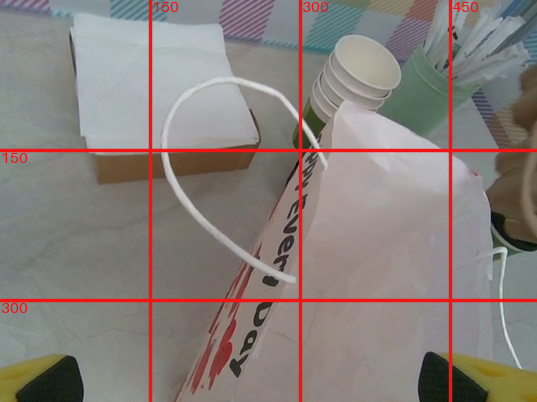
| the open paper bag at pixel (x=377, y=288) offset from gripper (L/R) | 117 mm to the right |
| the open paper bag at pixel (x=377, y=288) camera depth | 337 mm |
